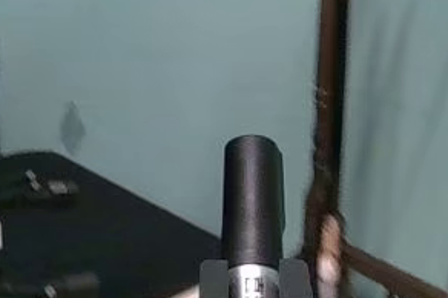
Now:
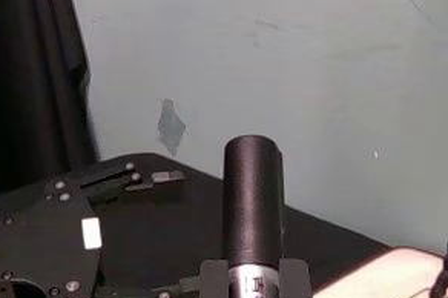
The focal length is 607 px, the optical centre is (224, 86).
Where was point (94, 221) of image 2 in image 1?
out of view
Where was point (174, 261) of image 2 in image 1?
[63, 257]
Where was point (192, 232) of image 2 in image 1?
[83, 231]
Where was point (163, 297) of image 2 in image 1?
[49, 290]
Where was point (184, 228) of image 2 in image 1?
[76, 226]
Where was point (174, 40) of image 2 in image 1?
[84, 49]
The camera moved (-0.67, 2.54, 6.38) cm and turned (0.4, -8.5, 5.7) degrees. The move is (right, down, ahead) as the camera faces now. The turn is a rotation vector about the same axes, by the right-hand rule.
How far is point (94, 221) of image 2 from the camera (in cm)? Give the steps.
Match in image 1: out of view, so can't triangulate
Depth ≈ 30.3 cm
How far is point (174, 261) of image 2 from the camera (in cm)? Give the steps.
Match in image 1: (63, 257)
Lens distortion: small
Corrected for the turn = (63, 257) rotated by (-0.4, 8.5, -5.7) degrees = (173, 268)
Parallax in y = 268 - 261 = 7 px, too small to triangulate
Depth ≈ 53.0 cm
